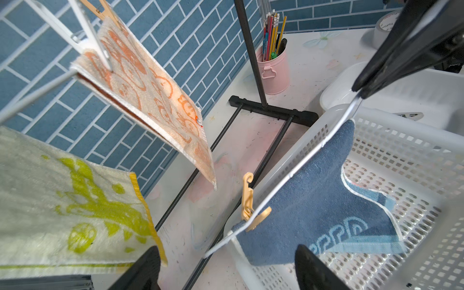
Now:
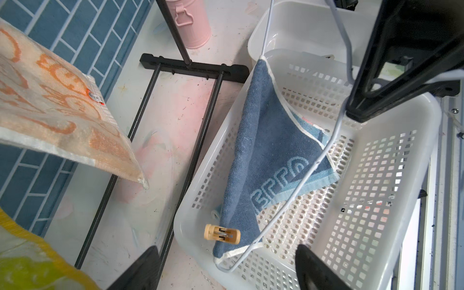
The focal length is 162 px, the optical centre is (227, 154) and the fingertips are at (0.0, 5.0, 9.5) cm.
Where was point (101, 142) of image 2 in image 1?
[199, 151]
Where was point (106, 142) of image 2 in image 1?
[201, 152]
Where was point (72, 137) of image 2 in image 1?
[189, 145]
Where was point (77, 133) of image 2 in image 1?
[191, 143]
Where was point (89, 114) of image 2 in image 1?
[194, 132]
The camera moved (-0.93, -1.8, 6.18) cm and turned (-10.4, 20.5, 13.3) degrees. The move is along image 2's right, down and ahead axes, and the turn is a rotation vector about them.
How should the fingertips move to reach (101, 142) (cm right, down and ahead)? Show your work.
Match in image 1: (199, 151)
Lens distortion: small
Without the rotation = (199, 151) rotated by (10.4, -20.5, -13.3) degrees = (128, 134)
Disparity in x = 128 − 101 = 27 px
Pixels from centre = 128 − 227 = -99 px
Depth = (focal length × move right − pixels from centre × move ahead) / disparity = (162 × (-0.93) − (-99) × 6.18) / 27 = (-150.66 − (-611.82)) / 27 = 461.16 / 27 = 17.1 cm
Right of the camera = (x − centre x) × depth / focal length = (101 − 227) × 17.1 / 162 = -13.3 cm
Down from the camera = (y − centre y) × depth / focal length = (142 − 154) × 17.1 / 162 = -1.3 cm
From the fingertips = (right, down, depth) − fingertips = (-13.3, -1.3, 17.1) − (0.0, 5.0, 9.5) = (-13.3, -6.3, 7.6) cm
Between the fingers? no
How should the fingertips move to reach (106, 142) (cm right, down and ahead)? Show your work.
Match in image 1: (201, 152)
Lens distortion: small
Without the rotation = (201, 152) rotated by (10.4, -20.5, -13.3) degrees = (131, 134)
Disparity in x = 131 − 106 = 25 px
Pixels from centre = 131 − 227 = -96 px
Depth = (focal length × move right − pixels from centre × move ahead) / disparity = (162 × (-0.93) − (-96) × 6.18) / 25 = (-150.66 − (-593.28)) / 25 = 442.62 / 25 = 17.7 cm
Right of the camera = (x − centre x) × depth / focal length = (106 − 227) × 17.7 / 162 = -13.2 cm
Down from the camera = (y − centre y) × depth / focal length = (142 − 154) × 17.7 / 162 = -1.3 cm
From the fingertips = (right, down, depth) − fingertips = (-13.2, -1.3, 17.7) − (0.0, 5.0, 9.5) = (-13.2, -6.3, 8.2) cm
Between the fingers? no
